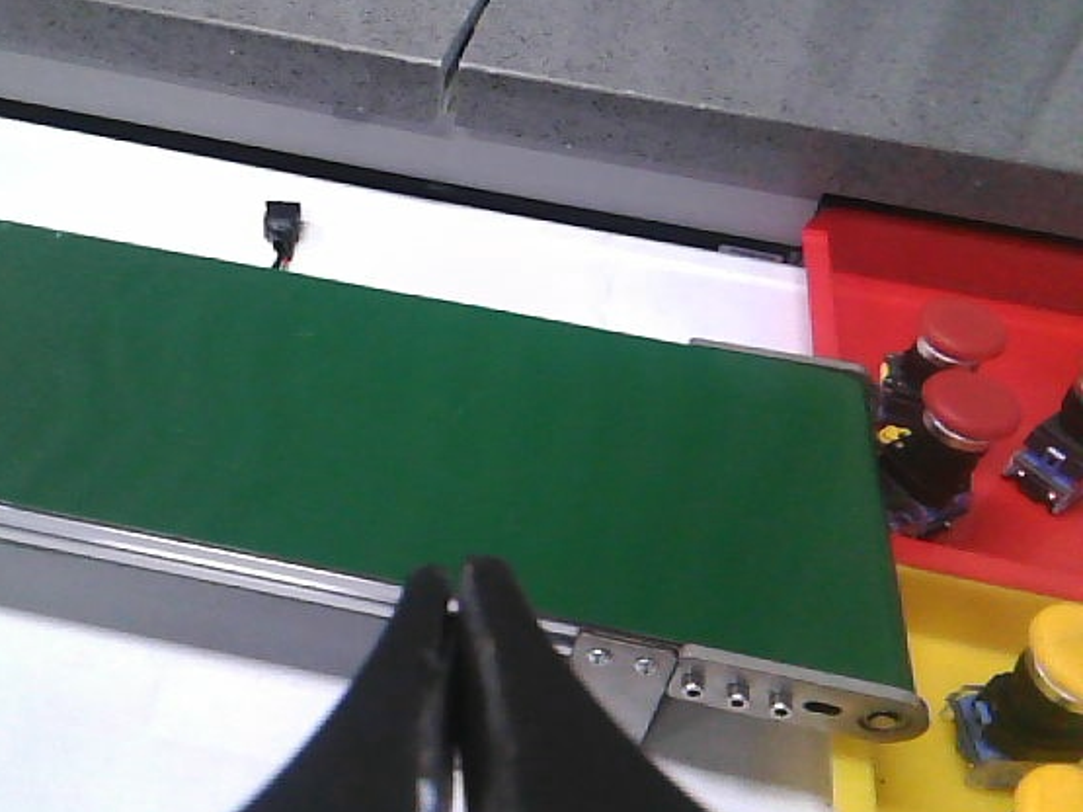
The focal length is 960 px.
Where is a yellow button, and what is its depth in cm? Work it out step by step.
Location: (1058, 623)
Edge pixels: (1055, 604), (1055, 690)
Size in the image = 690 − 604 = 86 px
Physical size ≈ 2.9 cm
Distance = focal length × physical size / size in the image = 960 × 2.9 / 86 = 32.4 cm
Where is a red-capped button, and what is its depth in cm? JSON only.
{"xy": [968, 403], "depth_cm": 39.3}
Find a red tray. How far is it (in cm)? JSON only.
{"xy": [877, 266], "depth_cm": 56.9}
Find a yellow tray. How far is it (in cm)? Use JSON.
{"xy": [908, 799], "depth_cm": 35.4}
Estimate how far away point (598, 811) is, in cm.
6.6
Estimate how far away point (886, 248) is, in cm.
56.0
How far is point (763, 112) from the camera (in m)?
0.521
